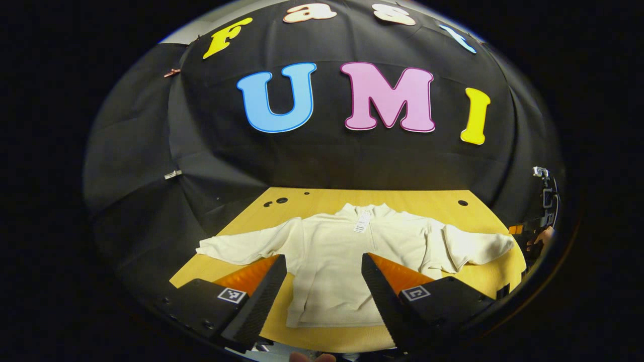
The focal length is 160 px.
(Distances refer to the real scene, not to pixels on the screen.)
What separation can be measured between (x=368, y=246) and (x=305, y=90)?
24.73 inches

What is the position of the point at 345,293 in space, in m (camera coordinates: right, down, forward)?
(0.055, 0.267, 0.271)

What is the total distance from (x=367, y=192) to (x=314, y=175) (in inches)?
10.33

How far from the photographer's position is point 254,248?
0.45m

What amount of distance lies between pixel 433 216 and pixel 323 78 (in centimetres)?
70.6

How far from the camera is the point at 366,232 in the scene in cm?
47.7

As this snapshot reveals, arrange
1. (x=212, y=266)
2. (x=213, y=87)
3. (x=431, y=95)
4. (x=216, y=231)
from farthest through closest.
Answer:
(x=216, y=231), (x=213, y=87), (x=431, y=95), (x=212, y=266)

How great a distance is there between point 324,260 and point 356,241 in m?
0.12

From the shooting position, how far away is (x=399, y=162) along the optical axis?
24.09 inches

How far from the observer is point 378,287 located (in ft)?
0.31

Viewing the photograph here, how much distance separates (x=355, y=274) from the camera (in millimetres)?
323

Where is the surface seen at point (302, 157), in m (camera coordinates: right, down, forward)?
(-0.081, -0.135, 0.693)

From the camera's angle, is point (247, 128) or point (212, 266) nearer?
point (212, 266)

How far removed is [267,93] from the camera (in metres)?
0.52

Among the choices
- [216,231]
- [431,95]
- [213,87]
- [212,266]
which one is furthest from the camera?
[216,231]

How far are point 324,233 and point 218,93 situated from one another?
2.718ft

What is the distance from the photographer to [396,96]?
0.45 m

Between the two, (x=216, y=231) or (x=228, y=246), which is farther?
(x=216, y=231)

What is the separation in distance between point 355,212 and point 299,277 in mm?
344

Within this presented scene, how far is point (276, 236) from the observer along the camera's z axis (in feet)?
1.57

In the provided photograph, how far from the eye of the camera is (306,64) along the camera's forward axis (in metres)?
0.43

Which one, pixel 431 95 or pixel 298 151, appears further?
pixel 298 151

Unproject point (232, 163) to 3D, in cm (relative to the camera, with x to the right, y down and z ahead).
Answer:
(-47.7, -13.0, 77.2)
